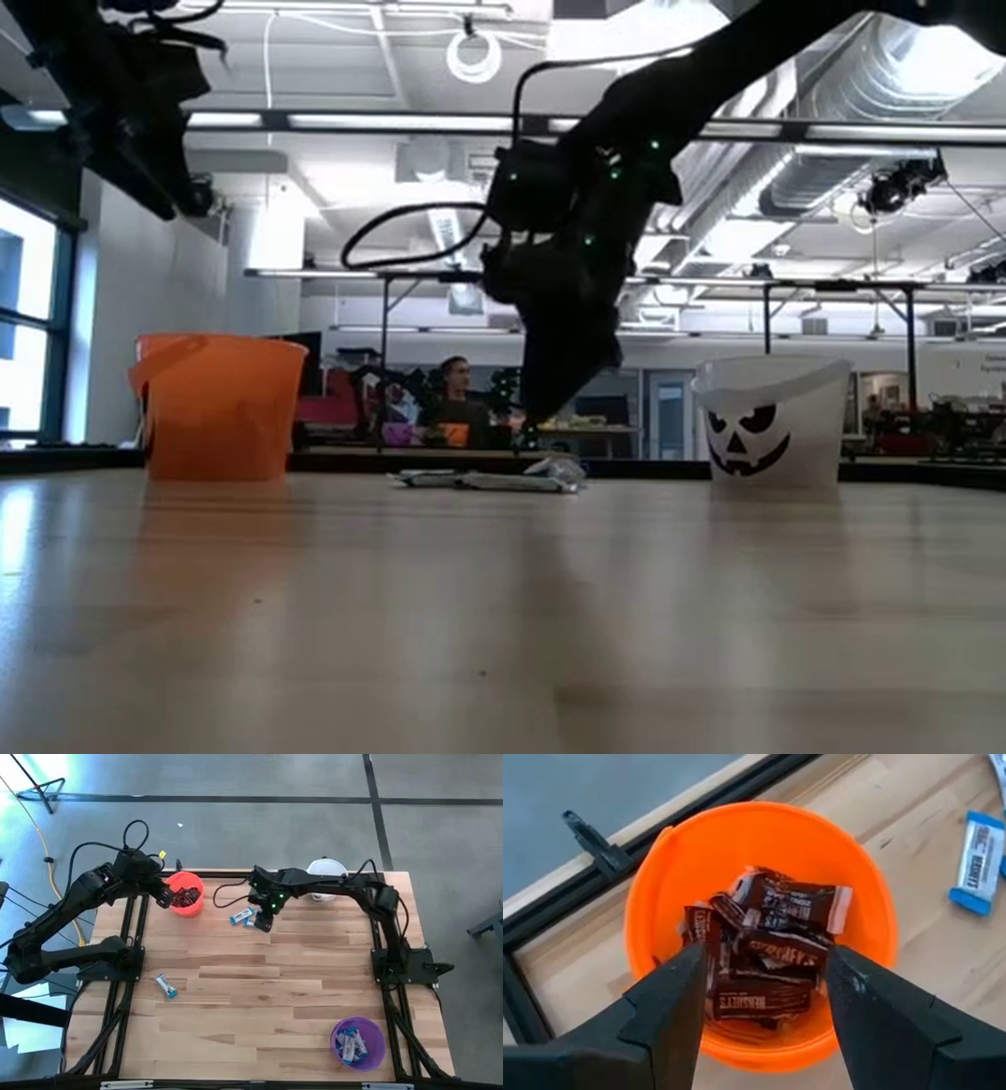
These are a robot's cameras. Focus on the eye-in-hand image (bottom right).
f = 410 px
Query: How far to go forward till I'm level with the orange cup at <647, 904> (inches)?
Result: Still 5.4 in.
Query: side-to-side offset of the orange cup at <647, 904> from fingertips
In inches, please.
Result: 2.4 in to the left, more or less.
